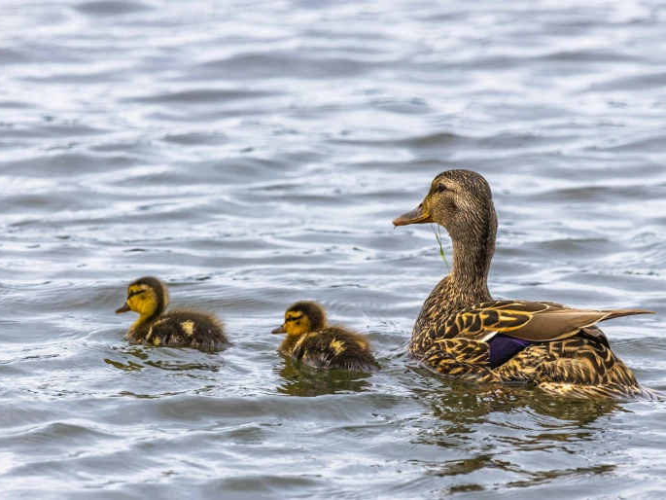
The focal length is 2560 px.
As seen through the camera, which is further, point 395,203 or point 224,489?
point 395,203

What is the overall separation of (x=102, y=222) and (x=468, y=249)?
685cm

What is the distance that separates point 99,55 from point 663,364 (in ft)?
70.0

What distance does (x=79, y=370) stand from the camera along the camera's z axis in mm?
14825

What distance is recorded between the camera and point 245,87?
33242mm

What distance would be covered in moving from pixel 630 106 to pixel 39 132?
761 cm

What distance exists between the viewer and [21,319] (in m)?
17.2

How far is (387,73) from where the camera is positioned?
34.3m

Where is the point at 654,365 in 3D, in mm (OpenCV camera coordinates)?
(1952, 699, 15538)

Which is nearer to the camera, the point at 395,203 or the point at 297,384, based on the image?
the point at 297,384

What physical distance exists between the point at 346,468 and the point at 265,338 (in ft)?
16.1

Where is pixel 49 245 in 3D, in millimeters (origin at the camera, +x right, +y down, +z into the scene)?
(-2315, -36, 20858)

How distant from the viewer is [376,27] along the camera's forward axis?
1575 inches

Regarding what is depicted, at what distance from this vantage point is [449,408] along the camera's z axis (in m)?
13.7

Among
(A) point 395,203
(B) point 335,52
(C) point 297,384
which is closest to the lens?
(C) point 297,384

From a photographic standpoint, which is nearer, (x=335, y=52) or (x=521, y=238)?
(x=521, y=238)

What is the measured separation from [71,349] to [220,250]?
5.46 m

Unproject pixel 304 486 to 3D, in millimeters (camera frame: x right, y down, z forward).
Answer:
(-127, 1066, 11531)

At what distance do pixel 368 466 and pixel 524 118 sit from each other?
732 inches

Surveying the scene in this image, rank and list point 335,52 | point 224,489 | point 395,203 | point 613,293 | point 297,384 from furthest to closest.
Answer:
1. point 335,52
2. point 395,203
3. point 613,293
4. point 297,384
5. point 224,489

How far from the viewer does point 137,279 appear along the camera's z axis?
1701 centimetres

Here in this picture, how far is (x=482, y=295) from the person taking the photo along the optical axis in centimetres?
1609

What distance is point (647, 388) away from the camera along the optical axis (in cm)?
1426
